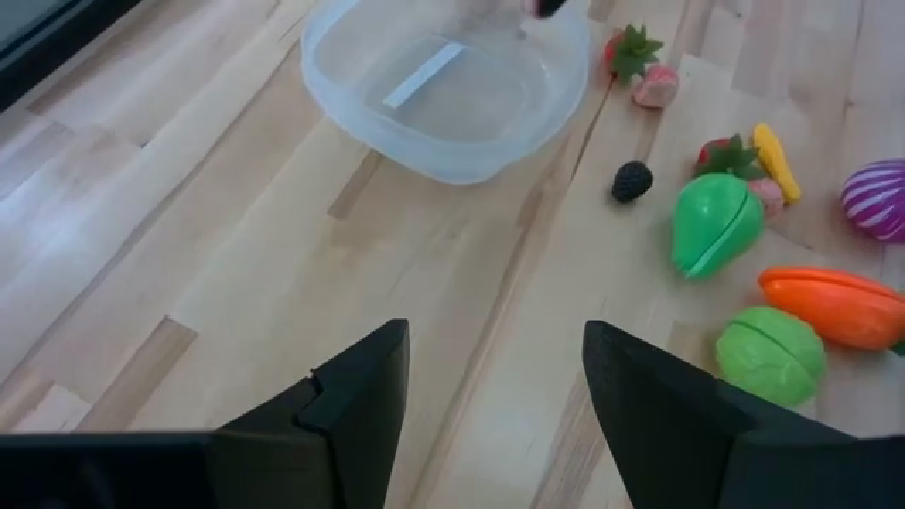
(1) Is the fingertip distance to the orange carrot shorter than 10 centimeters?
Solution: No
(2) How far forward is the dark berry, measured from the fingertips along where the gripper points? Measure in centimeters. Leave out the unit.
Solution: 19.4
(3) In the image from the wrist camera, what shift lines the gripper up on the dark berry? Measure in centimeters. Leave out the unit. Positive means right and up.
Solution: (+10.1, +0.4)
